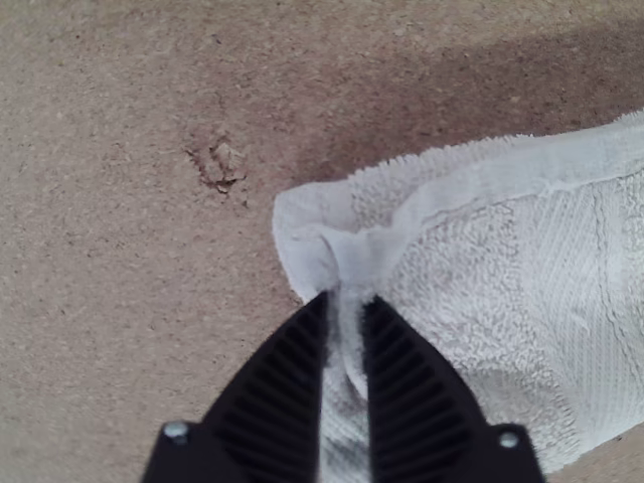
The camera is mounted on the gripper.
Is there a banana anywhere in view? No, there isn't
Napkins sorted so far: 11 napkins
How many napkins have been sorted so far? 11 napkins
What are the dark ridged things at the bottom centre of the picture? They are the black fingers of the gripper.
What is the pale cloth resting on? A brown board-like surface
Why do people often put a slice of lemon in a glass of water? It gives the water a fresh, slightly sour flavour.
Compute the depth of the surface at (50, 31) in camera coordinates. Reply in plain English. Around 12 centimeters.
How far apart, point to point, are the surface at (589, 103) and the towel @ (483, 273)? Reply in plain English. Roughly 5 centimeters.
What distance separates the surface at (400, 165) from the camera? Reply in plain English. 13 centimeters or so.
